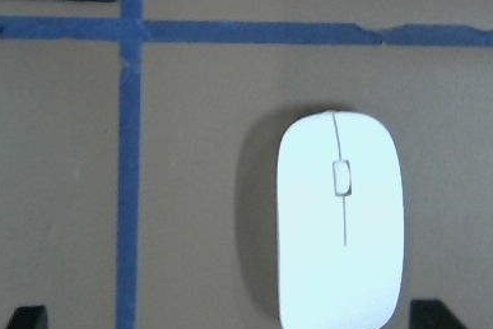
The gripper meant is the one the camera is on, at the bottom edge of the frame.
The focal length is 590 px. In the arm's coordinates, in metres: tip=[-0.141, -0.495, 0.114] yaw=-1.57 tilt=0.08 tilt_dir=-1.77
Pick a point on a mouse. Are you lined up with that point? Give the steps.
Mouse: pixel (340, 226)
Spot straight below the gripper: (185, 192)
Offset right in the image ≈ 0.067 m
Offset up in the image ≈ -0.011 m
Image right, in the arm's axes = (cos(yaw), sin(yaw)) = (cos(-1.57), sin(-1.57)) = (0.001, -1.000)
Image up, in the arm's axes = (-sin(yaw), cos(yaw)) = (1.000, 0.001)
Move = offset right × image right + offset up × image up = 0.067 × (0.001, -1.000) + (-0.011) × (1.000, 0.001) = (-0.011, -0.067) m
New position = tip + move = (-0.141, -0.495) + (-0.011, -0.067) = (-0.152, -0.562) m
Distance to move = √((-0.011)² + (-0.067)²) = 0.068 m
Lined up (within 0.02 m)? 0.068 ≥ 0.02, so no
